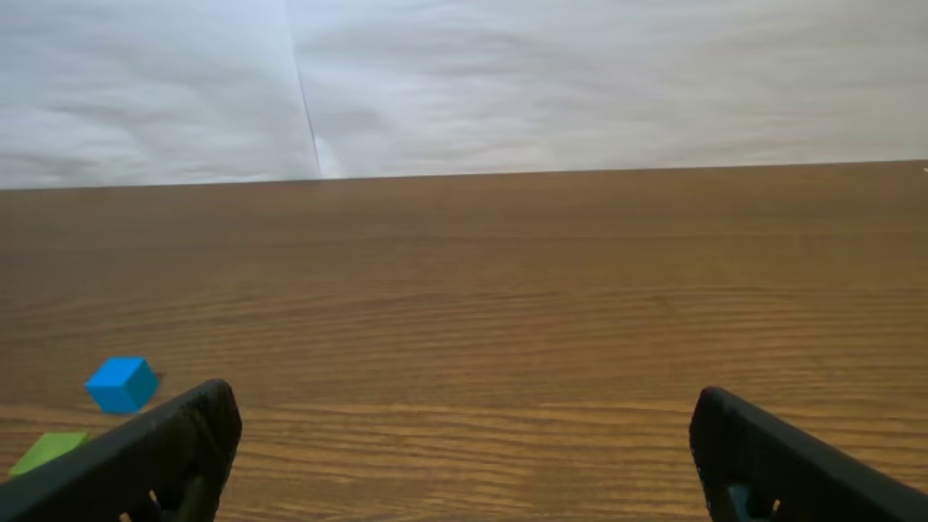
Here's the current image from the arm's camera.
If the arm reached for the image centre instead of the blue block at (121,386), which way would it be off from the blue block at (121,386), left or right?
Answer:
right
Relative to the green cube at (52,444), is steering to the right a move toward or away from it?
Answer:
away from
